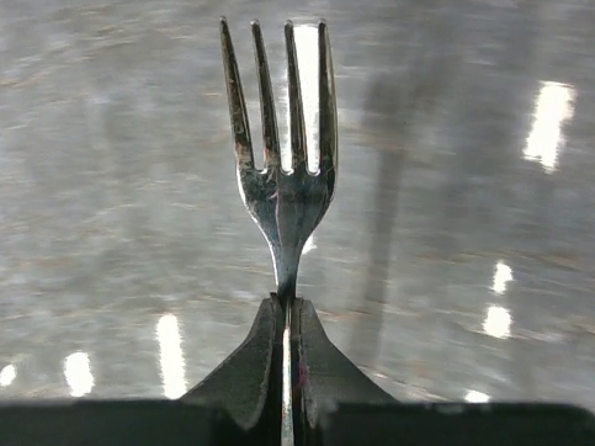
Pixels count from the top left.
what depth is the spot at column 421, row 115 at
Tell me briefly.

Approximately 6.4 inches.

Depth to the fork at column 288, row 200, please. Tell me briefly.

Looks like 5.1 inches.

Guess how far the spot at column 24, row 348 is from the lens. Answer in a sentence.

The spot at column 24, row 348 sits about 11.6 inches away.

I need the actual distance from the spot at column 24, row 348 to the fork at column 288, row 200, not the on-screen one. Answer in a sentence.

My estimate is 9.9 inches.

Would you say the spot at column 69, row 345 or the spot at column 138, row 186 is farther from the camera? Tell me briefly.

Looks like the spot at column 69, row 345.

